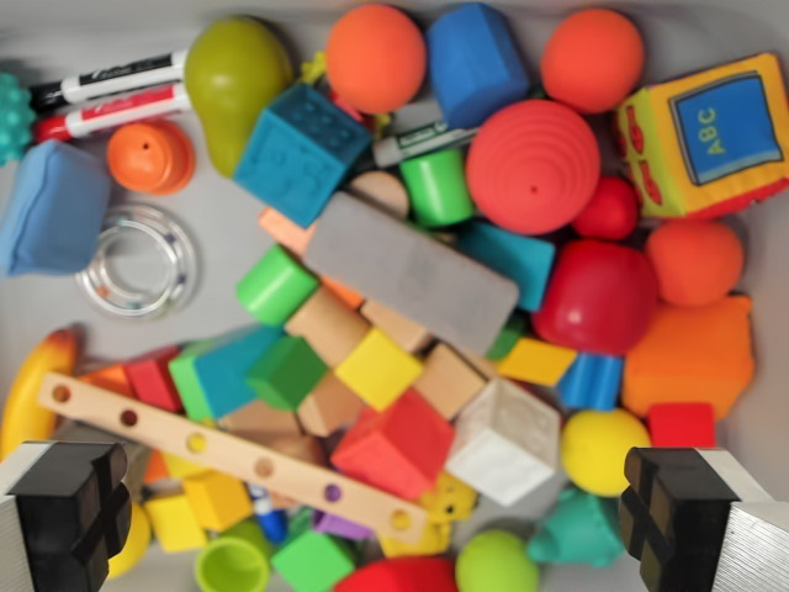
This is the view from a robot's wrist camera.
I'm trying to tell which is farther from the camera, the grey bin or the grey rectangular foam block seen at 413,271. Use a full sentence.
Between the grey bin and the grey rectangular foam block seen at 413,271, the object deeper in the scene is the grey bin.
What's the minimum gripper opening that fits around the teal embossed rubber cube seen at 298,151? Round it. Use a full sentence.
The breadth of the teal embossed rubber cube seen at 298,151 is about 6 cm.
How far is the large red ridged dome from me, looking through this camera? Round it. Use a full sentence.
The large red ridged dome appears at a camera distance of 36 cm.
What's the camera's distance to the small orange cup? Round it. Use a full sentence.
From the viewpoint of this photo, the small orange cup is 40 cm away.
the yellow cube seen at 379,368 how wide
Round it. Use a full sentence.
The yellow cube seen at 379,368 has a width of 4 cm.
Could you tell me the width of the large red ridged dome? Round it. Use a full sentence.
To fit around the large red ridged dome, the fingers should spread 8 cm.
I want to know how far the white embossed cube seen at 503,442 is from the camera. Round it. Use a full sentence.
Seen from the camera, the white embossed cube seen at 503,442 lies at a depth of 41 cm.
